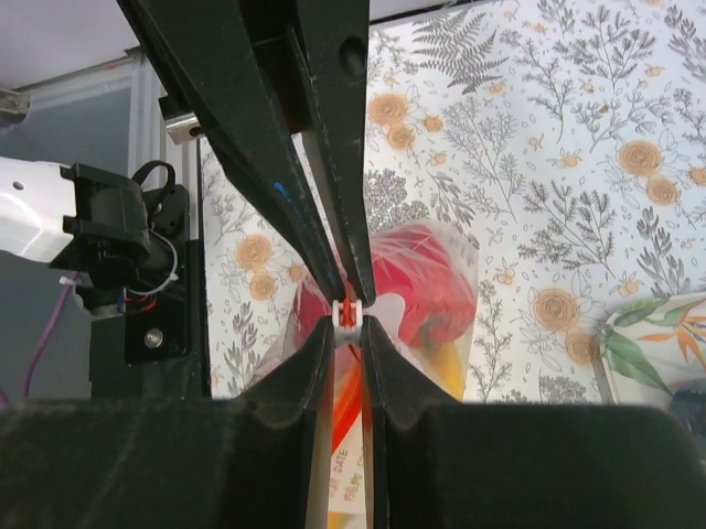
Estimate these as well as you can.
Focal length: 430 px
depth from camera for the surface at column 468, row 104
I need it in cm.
47.8
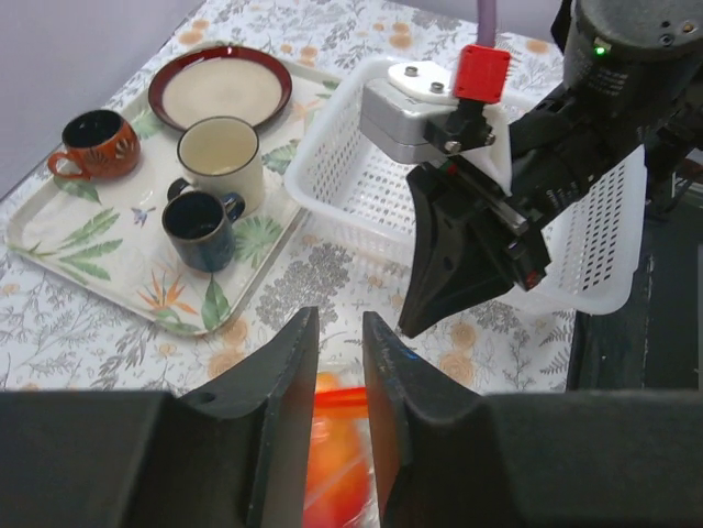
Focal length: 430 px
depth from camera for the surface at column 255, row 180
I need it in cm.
49.3
